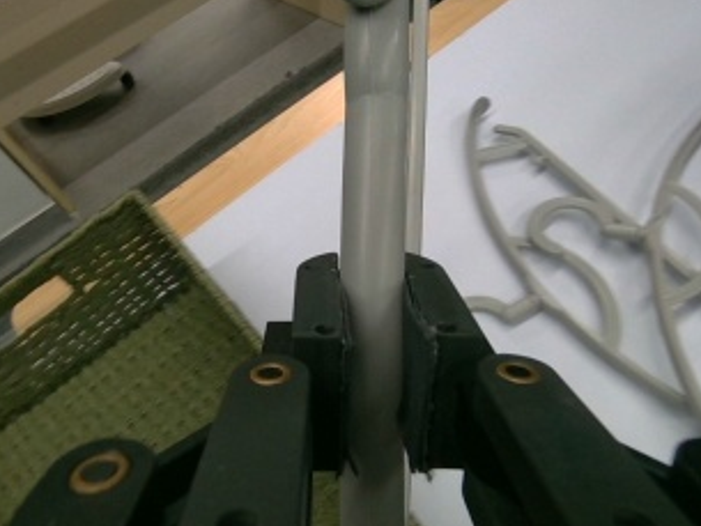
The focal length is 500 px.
[request] What's the length of the vector from the basket at (58, 370) to the spot at (316, 79)? Give it in cm.
[reply] 142.2 centimeters.
[request] What's the length of the vector from the spot at (672, 120) to the grey bar at (375, 164)? Give it in cm.
[reply] 49.6 centimeters.
[request] What's the length of the vector from the spot at (382, 150) to the spot at (120, 272)? Give it in cm.
[reply] 36.6 centimeters.
[request] What's the length of the vector from the spot at (509, 501) to the spot at (651, 336)? Give it in cm.
[reply] 35.5 centimeters.
[request] Could you estimate how far the basket at (58, 370) is from the camera? Give it in cm.
[reply] 40.4 centimeters.
[request] For this image, is the spot at (382, 150) less than 4 centimeters away from the camera? True or false?
[reply] False.
[request] Which one is farther, camera-wise: the grey bar at (375, 164) or the spot at (672, 120)?
[reply] The spot at (672, 120).
[request] How far away from the viewer does the spot at (316, 79) sit? Give it in cm.
[reply] 163.7 centimeters.
